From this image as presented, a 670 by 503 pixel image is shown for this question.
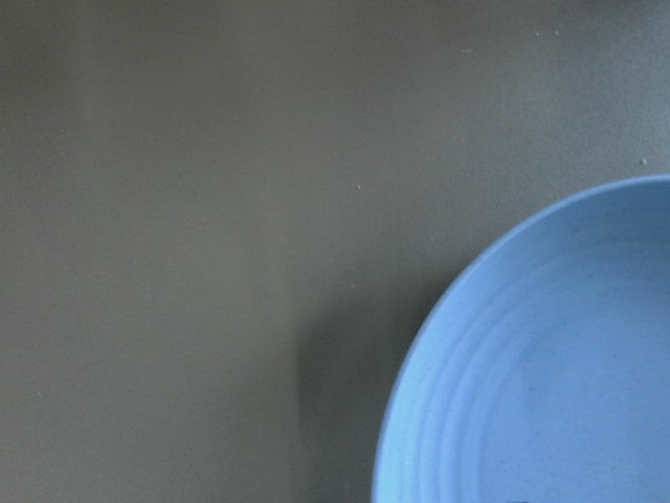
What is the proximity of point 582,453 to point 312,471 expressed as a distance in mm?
107

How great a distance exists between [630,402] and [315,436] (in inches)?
5.01

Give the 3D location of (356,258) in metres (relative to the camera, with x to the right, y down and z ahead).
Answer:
(0.008, 0.002, 0.194)

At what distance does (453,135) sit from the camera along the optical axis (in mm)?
201

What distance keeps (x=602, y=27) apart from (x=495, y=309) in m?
0.134

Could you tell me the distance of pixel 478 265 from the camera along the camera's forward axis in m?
0.167

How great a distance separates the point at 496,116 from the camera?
20.3 cm

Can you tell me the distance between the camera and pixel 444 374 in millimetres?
181

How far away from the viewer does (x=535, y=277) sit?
0.188 metres

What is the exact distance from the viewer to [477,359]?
188 mm

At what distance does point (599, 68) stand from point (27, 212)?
241mm

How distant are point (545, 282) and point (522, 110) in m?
0.073

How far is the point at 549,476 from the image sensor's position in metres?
0.191

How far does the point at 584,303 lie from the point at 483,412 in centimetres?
6.0

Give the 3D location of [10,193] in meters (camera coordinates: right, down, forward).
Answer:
(-0.123, -0.023, 0.185)

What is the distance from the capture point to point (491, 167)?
202 millimetres

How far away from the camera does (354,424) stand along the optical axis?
190mm

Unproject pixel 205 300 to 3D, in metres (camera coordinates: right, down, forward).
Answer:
(-0.050, 0.018, 0.188)
